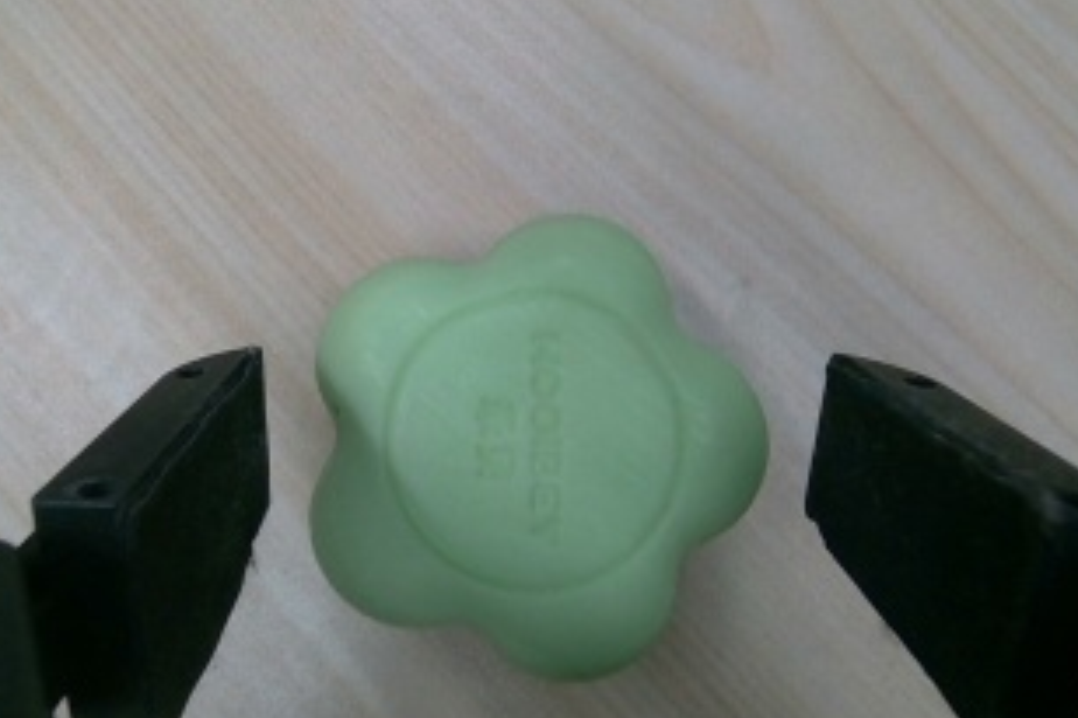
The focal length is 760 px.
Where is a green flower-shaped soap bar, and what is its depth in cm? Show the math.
Pixel: (551, 453)
Edges: (530, 666), (551, 218)
Span in the image = √((551 − 530)² + (666 − 218)²) = 448 px
Actual span ≈ 6.1 cm
Depth = focal length × actual span ÷ span in the image = 760 × 6.1 ÷ 448 = 10.3 cm
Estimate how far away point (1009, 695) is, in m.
0.07
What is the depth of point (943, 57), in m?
0.14
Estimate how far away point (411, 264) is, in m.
0.11
